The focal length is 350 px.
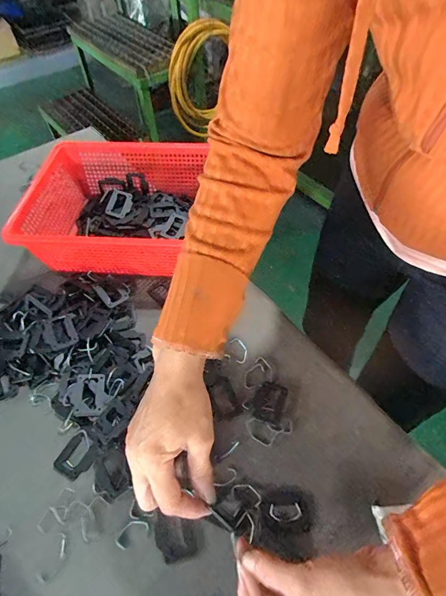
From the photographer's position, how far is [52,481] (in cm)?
39.0

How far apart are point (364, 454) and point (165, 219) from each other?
18.16 inches

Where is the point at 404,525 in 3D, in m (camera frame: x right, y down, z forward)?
(0.124, 0.155, 0.239)

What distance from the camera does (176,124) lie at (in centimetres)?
167.0

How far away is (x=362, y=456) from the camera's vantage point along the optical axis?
401mm

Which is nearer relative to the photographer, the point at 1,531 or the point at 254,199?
the point at 254,199

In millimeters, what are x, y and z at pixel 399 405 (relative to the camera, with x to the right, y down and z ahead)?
(272, 166, 541)

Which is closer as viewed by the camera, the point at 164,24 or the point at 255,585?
the point at 255,585

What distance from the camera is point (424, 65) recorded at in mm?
185

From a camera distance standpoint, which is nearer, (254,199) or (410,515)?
(410,515)

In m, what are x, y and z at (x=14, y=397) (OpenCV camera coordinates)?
(-0.265, 0.126, 0.446)

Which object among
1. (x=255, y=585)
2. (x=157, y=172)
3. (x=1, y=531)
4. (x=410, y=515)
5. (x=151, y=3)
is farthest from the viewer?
(x=151, y=3)

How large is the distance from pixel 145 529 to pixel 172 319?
236mm

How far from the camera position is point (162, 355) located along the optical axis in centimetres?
29.6

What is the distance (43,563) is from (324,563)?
0.283 m

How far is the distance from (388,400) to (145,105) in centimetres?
137.3

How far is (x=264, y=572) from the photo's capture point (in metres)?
0.256

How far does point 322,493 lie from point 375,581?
159 millimetres

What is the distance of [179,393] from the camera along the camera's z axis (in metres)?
0.272

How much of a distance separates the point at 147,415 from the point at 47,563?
0.716 feet

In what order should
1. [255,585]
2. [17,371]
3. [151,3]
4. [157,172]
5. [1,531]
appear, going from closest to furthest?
[255,585] → [1,531] → [17,371] → [157,172] → [151,3]

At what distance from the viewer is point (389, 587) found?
0.217m

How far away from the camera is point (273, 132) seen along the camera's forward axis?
0.284 m
